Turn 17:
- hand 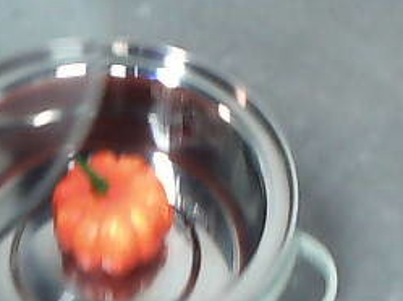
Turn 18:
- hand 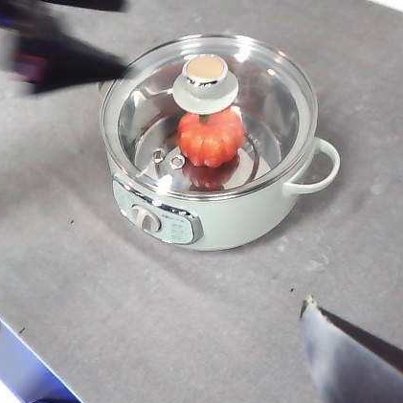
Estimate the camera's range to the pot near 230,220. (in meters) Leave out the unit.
0.463
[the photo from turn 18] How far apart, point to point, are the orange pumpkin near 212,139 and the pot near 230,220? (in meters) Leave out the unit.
0.104
